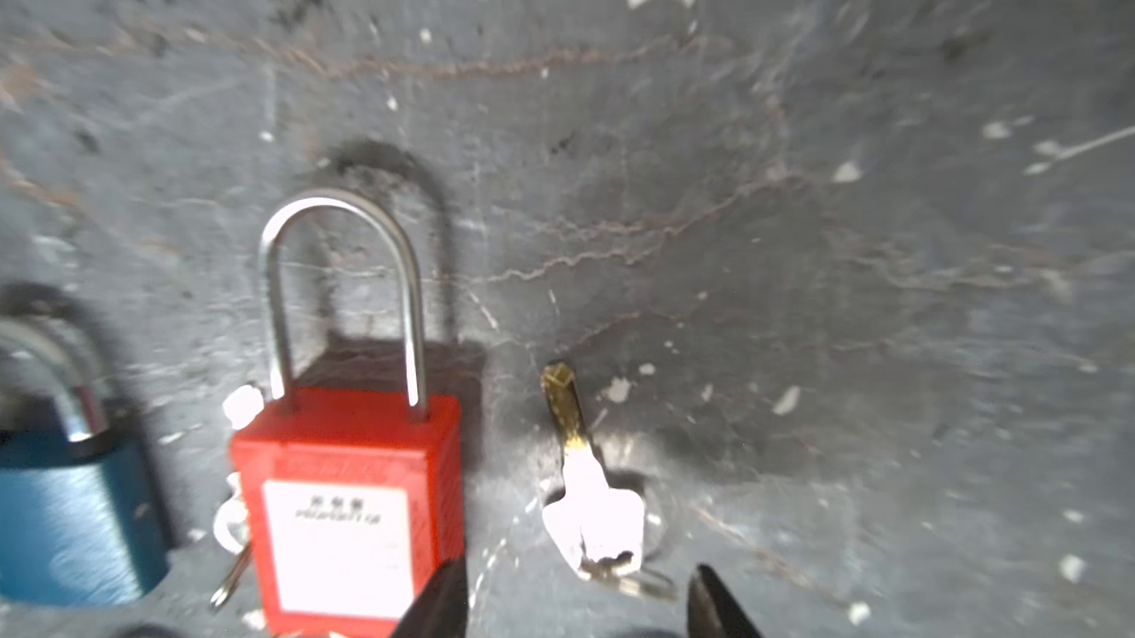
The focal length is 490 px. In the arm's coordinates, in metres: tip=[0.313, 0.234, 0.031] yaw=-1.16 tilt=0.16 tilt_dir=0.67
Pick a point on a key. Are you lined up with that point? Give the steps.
Key: pixel (594, 522)
Going straight down, the gripper lands at: (574, 506)
Offset right in the image ≈ 0.005 m
Offset up in the image ≈ -0.004 m
Image right, in the arm's axes = (cos(yaw), sin(yaw)) = (cos(-1.16), sin(-1.16)) = (0.399, -0.917)
Image up, in the arm's axes = (-sin(yaw), cos(yaw)) = (0.917, 0.399)
Move = offset right × image right + offset up × image up = 0.005 × (0.399, -0.917) + (-0.004) × (0.917, 0.399) = (-0.002, -0.006) m
Target = tip + move = (0.313, 0.234) + (-0.002, -0.006) = (0.311, 0.228) m
Distance to move = √((-0.002)² + (-0.006)²) = 0.006 m
Lined up (within 0.02 m)? 0.006 < 0.02, so yes
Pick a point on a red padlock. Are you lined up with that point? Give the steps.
Red padlock: pixel (347, 462)
Going straight down, the gripper lands at: (574, 506)
Offset right in the image ≈ -0.041 m
Offset up in the image ≈ 0.023 m
Image right, in the arm's axes = (cos(yaw), sin(yaw)) = (cos(-1.16), sin(-1.16)) = (0.399, -0.917)
Image up, in the arm's axes = (-sin(yaw), cos(yaw)) = (0.917, 0.399)
Move = offset right × image right + offset up × image up = -0.041 × (0.399, -0.917) + 0.023 × (0.917, 0.399) = (0.005, 0.047) m
Target = tip + move = (0.313, 0.234) + (0.005, 0.047) = (0.318, 0.281) m
Distance to move = √(0.005² + 0.047²) = 0.047 m
Lined up (within 0.02 m)? 0.047 ≥ 0.02, so no
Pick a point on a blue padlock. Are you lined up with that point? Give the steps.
Blue padlock: pixel (51, 493)
Going straight down, the gripper lands at: (574, 506)
Offset right in the image ≈ -0.108 m
Offset up in the image ≈ 0.011 m
Image right, in the arm's axes = (cos(yaw), sin(yaw)) = (cos(-1.16), sin(-1.16)) = (0.399, -0.917)
Image up, in the arm's axes = (-sin(yaw), cos(yaw)) = (0.917, 0.399)
Move = offset right × image right + offset up × image up = -0.108 × (0.399, -0.917) + 0.011 × (0.917, 0.399) = (-0.033, 0.103) m
Target = tip + move = (0.313, 0.234) + (-0.033, 0.103) = (0.280, 0.337) m
Distance to move = √((-0.033)² + 0.103²) = 0.108 m
Lined up (within 0.02 m)? 0.108 ≥ 0.02, so no
